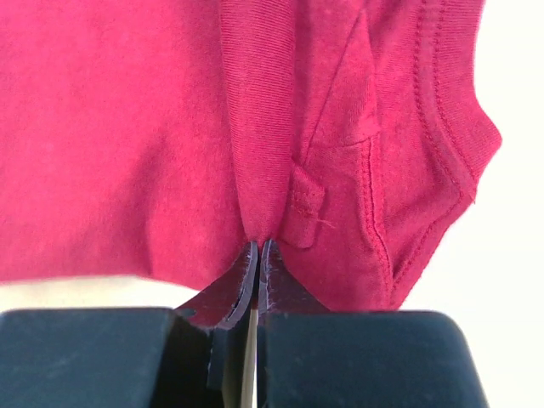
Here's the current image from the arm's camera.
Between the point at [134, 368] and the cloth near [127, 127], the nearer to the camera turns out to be the point at [134, 368].
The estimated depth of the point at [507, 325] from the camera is 15.9 cm.
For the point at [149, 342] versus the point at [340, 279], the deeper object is the point at [340, 279].
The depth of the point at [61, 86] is 15.3 cm.
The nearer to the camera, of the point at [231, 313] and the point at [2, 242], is the point at [231, 313].
